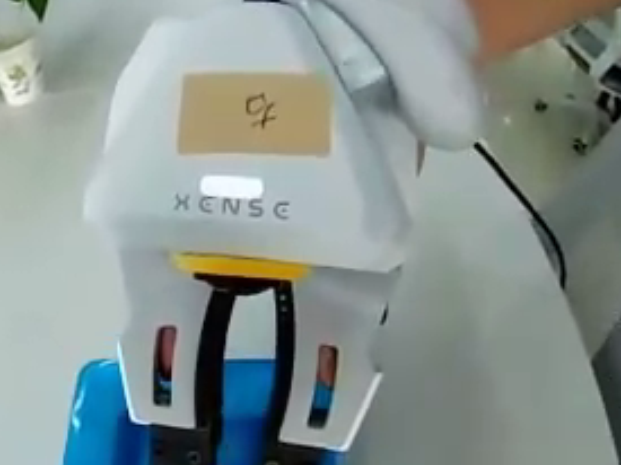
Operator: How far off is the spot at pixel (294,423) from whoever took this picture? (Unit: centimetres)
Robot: 14.2cm from the camera.
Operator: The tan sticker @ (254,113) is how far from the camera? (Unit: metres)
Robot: Roughly 0.078m.
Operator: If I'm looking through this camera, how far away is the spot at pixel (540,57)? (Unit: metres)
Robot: 2.660m.
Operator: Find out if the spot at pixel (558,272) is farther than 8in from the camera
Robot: yes
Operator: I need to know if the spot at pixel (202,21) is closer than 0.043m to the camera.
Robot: no
